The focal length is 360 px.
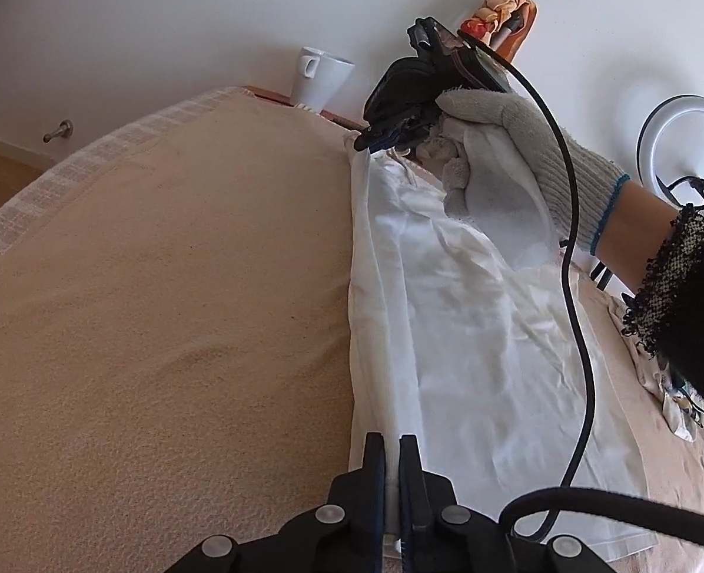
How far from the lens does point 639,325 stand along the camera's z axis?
15.9 cm

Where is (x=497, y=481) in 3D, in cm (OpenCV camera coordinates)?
(8.0, 10.7, 16.8)

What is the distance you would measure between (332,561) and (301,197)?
274 mm

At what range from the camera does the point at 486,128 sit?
0.221 m

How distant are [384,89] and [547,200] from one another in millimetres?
165

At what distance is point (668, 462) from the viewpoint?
289mm

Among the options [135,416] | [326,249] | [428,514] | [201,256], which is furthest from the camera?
[326,249]

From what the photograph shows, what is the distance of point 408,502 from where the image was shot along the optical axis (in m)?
0.077

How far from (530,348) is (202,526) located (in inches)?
10.99

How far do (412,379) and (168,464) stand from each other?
12.5cm

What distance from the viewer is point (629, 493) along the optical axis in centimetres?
20.8

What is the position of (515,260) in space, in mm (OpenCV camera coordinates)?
(109, -20, 226)

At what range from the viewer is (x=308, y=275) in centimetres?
22.9

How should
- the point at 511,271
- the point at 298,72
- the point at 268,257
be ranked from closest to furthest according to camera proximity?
the point at 268,257, the point at 511,271, the point at 298,72

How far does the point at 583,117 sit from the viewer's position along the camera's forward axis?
48.6cm

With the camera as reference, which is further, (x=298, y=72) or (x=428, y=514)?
(x=298, y=72)

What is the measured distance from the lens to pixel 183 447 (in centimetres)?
12.4

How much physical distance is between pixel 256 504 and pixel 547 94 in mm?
658

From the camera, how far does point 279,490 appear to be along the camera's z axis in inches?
5.01

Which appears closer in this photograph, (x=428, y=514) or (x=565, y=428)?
(x=428, y=514)

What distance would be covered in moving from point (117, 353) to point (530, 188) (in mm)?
240

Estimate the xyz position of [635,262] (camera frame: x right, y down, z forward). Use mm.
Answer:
(162, -22, 163)

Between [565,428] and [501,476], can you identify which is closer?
[501,476]
